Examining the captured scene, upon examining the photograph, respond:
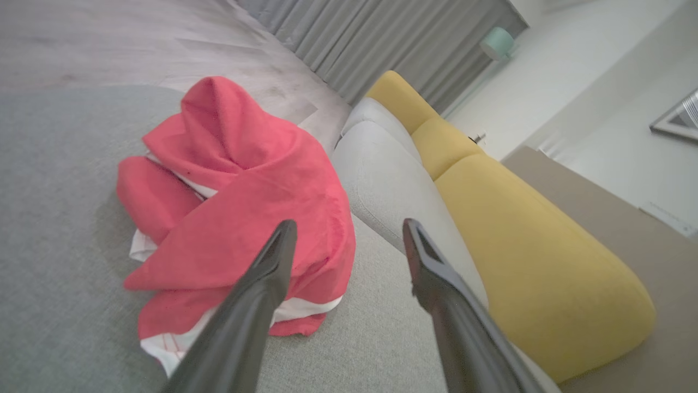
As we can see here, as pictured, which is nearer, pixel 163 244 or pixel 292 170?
pixel 163 244

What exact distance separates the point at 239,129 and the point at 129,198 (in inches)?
3.11

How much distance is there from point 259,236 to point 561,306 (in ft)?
2.738

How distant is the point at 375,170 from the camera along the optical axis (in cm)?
82.3

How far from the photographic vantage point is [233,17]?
2.388 meters

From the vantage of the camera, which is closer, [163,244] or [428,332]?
[163,244]

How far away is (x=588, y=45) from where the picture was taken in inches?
71.04

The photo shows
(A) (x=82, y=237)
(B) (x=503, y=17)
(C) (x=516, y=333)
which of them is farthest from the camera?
(B) (x=503, y=17)

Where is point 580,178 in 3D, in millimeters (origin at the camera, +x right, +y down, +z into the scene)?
(1098, -141, 1230)

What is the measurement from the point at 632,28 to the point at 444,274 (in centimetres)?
253.5

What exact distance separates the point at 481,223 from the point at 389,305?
2.990ft

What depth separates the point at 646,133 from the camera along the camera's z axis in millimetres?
1345

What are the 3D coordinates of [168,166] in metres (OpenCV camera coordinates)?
(-0.117, -0.027, 0.170)

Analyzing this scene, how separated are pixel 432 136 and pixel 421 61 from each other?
1.571 metres

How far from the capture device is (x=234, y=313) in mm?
73

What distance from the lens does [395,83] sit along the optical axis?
8.413 ft

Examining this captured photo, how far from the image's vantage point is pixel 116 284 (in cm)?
15.9

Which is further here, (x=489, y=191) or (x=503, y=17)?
(x=503, y=17)

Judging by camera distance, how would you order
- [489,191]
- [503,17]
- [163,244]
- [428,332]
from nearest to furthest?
[163,244], [428,332], [489,191], [503,17]

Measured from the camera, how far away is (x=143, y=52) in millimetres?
1028

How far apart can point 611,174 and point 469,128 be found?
50.78 inches

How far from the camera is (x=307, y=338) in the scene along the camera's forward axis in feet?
0.712

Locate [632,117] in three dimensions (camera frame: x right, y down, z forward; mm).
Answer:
(1657, -532, 1472)
